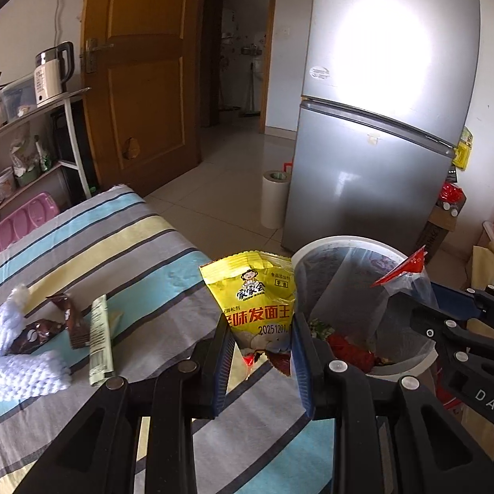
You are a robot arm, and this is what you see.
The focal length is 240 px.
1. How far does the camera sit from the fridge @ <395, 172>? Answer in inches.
Around 23.6 inches.
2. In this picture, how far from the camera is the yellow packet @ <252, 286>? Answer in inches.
Around 4.5 inches.
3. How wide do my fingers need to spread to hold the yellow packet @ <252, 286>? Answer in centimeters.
Around 3.6 centimeters.
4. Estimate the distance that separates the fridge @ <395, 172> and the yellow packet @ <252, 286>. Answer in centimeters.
Around 67.0 centimeters.
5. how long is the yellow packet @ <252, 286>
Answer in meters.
Around 0.052 meters.
